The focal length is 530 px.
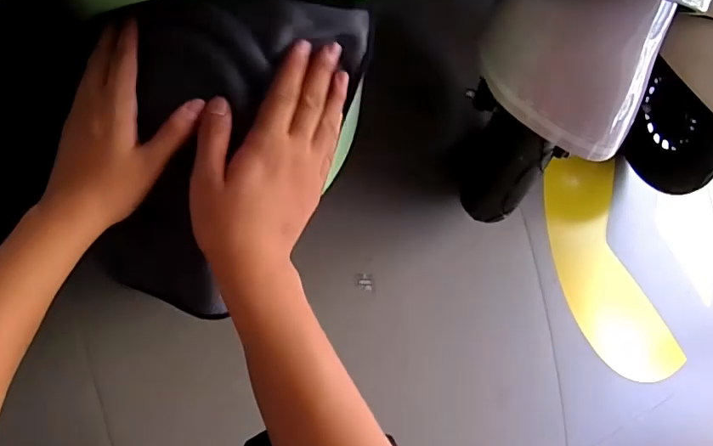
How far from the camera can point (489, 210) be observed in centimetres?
79.5

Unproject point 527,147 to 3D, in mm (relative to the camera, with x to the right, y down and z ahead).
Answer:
(233, -104, 676)

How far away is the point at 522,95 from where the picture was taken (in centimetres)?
59.1

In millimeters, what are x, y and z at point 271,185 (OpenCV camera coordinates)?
(-57, -26, 354)

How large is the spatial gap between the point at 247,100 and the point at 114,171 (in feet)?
0.353

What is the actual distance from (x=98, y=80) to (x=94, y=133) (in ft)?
0.164

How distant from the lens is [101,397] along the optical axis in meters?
0.662

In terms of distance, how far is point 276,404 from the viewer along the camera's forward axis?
1.136 feet

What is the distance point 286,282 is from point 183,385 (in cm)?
44.0

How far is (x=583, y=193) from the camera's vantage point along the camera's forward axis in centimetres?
124.0

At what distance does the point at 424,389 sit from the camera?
2.907ft

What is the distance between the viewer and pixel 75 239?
12.63 inches

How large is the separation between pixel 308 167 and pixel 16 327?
234mm

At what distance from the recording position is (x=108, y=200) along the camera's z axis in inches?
13.26

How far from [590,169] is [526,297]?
44.8cm

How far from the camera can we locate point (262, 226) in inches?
13.82

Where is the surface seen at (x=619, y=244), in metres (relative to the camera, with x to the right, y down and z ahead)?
(0.617, 0.025, 1.105)
